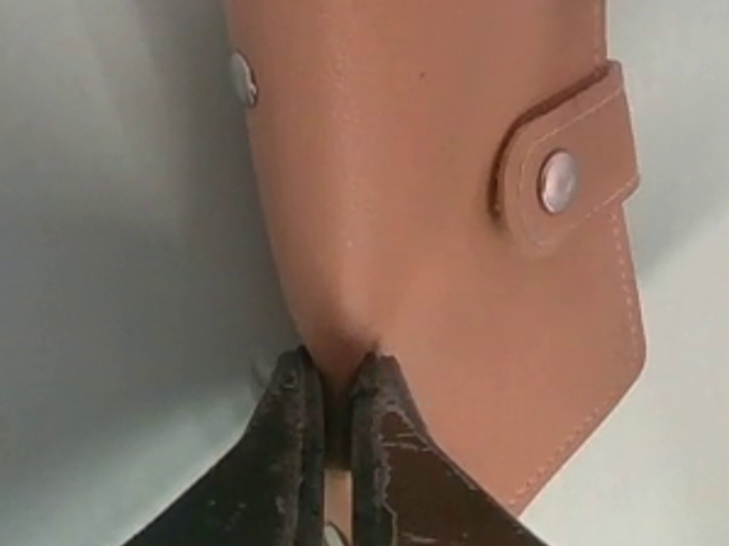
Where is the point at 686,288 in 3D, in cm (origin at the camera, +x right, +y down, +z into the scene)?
(7.3, 0.3, 23.8)

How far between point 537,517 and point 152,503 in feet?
0.299

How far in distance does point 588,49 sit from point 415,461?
0.283 ft

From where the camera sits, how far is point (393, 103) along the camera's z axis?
13.0cm

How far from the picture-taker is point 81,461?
5.32 inches

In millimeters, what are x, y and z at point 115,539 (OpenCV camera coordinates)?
(-33, 36, 140)

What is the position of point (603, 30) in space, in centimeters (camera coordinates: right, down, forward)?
(3.7, -3.8, 16.4)

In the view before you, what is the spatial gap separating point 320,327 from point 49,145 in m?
0.041

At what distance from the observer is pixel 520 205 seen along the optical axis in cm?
15.5

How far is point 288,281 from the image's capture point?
0.444 feet

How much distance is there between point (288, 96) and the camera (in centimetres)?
12.1

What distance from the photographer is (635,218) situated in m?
0.219

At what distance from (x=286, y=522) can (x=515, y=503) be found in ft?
0.316

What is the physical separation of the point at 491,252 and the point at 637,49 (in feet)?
0.262

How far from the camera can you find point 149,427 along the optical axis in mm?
142

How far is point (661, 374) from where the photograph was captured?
0.234 meters

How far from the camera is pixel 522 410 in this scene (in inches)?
6.77

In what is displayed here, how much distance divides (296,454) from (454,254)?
0.053 m
